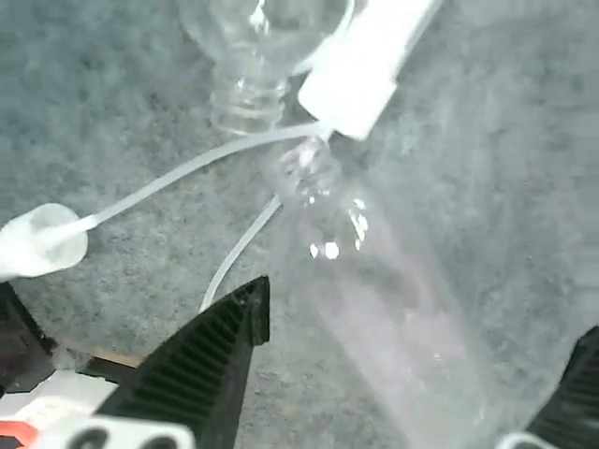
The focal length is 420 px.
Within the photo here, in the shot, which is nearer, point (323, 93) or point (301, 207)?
point (323, 93)

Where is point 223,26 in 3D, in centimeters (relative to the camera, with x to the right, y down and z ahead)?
(-2.6, -6.1, 12.9)

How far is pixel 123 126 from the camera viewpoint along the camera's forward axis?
5.63 inches

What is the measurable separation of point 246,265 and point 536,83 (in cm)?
11.7

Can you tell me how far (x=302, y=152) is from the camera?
0.143 meters

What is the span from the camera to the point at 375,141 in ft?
0.463

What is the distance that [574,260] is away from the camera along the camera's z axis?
0.518 ft

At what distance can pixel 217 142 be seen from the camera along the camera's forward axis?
143 mm

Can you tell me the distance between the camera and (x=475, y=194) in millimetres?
148

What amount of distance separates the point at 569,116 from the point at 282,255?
0.354ft

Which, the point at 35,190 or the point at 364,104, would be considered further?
the point at 35,190

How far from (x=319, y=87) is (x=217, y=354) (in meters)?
0.080

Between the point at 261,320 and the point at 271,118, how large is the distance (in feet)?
0.214

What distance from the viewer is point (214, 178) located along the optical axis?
0.149m

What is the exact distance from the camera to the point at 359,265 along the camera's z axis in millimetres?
162

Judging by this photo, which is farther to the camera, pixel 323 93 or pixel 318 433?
pixel 318 433

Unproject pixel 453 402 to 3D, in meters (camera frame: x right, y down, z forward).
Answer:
(0.065, 0.079, 0.190)

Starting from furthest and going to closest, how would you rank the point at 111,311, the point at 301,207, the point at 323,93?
the point at 111,311 → the point at 301,207 → the point at 323,93

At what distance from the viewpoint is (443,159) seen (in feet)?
0.471

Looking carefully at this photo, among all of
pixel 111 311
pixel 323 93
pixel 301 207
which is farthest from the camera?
pixel 111 311

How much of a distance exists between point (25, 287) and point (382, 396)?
0.531 feet

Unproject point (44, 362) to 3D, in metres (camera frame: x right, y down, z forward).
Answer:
(-0.124, 0.064, 0.198)
